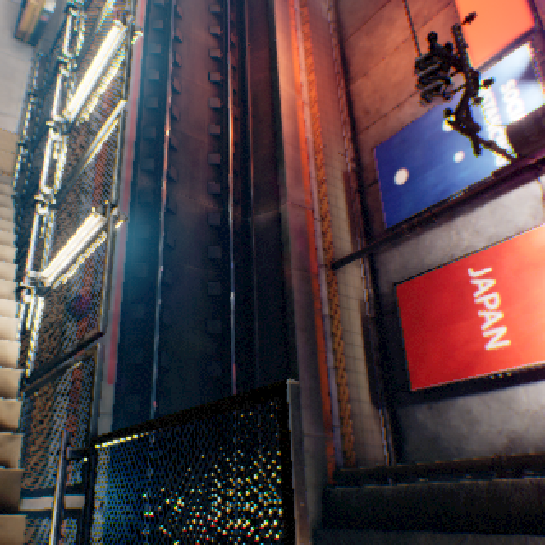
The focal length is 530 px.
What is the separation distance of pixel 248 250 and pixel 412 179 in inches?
181

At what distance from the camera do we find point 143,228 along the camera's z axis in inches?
485

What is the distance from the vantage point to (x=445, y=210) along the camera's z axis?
11870mm

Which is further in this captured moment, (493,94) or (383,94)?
(383,94)

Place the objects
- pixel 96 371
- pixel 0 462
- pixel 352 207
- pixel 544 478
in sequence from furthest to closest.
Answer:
pixel 352 207
pixel 544 478
pixel 0 462
pixel 96 371

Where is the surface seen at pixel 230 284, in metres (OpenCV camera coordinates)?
(-1.11, 0.30, 13.12)

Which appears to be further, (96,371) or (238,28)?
(238,28)

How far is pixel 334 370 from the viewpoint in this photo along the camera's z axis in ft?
42.9

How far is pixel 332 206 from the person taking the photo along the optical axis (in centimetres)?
1540

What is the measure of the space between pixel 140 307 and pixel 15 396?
6.32m

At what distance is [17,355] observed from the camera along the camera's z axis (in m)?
5.56

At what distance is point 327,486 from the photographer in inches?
456

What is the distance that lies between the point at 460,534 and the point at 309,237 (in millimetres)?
7798

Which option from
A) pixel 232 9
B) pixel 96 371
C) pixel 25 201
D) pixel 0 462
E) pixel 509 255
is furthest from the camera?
pixel 232 9

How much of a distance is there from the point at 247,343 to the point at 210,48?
953cm

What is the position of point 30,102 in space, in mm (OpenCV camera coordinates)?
(-4965, -3479, 10163)

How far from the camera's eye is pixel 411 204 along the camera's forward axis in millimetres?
13691

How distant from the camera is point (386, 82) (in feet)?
53.9

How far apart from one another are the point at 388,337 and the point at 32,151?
9.69m

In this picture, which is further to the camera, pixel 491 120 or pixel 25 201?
pixel 491 120

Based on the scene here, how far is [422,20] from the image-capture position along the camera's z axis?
1586 centimetres

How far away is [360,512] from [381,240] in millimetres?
6073

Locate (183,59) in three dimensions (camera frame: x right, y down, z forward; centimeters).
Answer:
(-274, -639, 1549)
